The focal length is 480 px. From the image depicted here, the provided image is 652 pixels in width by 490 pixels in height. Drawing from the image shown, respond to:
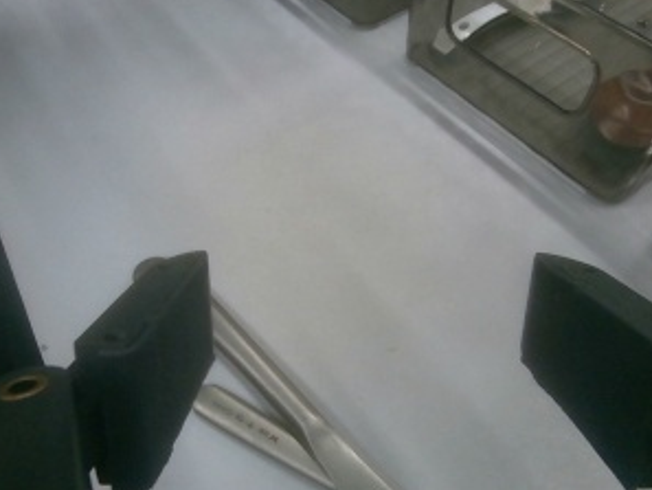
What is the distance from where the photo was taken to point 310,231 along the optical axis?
22.7 cm

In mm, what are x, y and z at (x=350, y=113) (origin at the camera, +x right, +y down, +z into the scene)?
(14, -74, 268)

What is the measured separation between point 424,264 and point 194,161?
13.3 centimetres

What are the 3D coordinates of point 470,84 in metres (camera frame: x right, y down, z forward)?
(0.077, -0.085, 0.254)

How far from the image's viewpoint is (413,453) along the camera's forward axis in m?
0.173

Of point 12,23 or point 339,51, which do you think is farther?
point 12,23

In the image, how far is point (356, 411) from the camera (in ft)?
0.597

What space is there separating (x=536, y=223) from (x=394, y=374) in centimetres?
10.0

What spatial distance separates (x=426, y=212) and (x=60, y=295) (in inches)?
6.84

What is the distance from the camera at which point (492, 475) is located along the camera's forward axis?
0.168m

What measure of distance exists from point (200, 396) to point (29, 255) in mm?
116

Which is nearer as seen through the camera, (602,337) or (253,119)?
(602,337)

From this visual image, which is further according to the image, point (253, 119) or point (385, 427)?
point (253, 119)

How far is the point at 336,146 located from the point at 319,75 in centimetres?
5.8

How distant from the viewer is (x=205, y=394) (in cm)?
18.5

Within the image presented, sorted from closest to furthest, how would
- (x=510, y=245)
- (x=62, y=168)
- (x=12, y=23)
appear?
(x=510, y=245) → (x=62, y=168) → (x=12, y=23)

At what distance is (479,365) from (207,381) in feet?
0.356

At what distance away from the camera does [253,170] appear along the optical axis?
0.817 ft

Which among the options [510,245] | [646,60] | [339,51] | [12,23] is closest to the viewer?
[646,60]

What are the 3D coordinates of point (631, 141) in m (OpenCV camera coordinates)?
(0.125, -0.042, 0.195)

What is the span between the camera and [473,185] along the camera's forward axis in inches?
9.30

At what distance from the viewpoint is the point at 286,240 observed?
225 millimetres

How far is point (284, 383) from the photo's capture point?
0.612 ft
